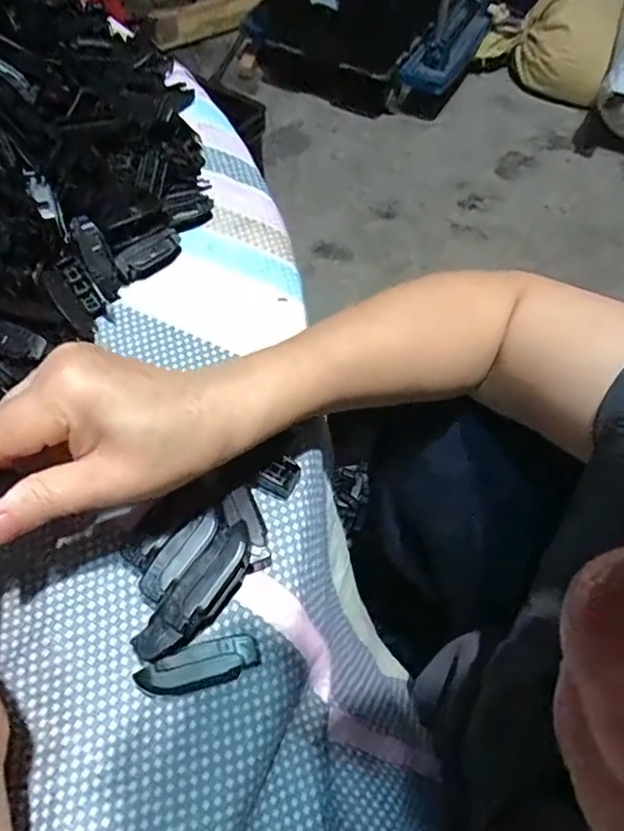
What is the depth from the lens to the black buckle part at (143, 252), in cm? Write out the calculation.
Opposite edges: (117, 269), (178, 235)
True size parallel to the image plane ≈ 4.7 cm
Size in pixels = √((178 − 117)² + (269 − 235)²) = 70 px
Focal length ≈ 570 px
Depth = focal length × true size / size in pixels = 570 × 4.7 / 70 = 38.3 cm
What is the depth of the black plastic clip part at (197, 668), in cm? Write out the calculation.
Opposite edges: (135, 683), (259, 650)
True size parallel to the image plane ≈ 5.8 cm
Size in pixels = √((259 − 135)² + (683 − 650)²) = 128 px
Depth = focal length × true size / size in pixels = 570 × 5.8 / 128 = 25.8 cm
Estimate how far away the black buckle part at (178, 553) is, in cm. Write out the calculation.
Opposite edges: (215, 512), (142, 595)
True size parallel to the image plane ≈ 5.4 cm
Size in pixels = √((215 − 142)² + (595 − 512)²) = 111 px
Depth = focal length × true size / size in pixels = 570 × 5.4 / 111 = 27.7 cm
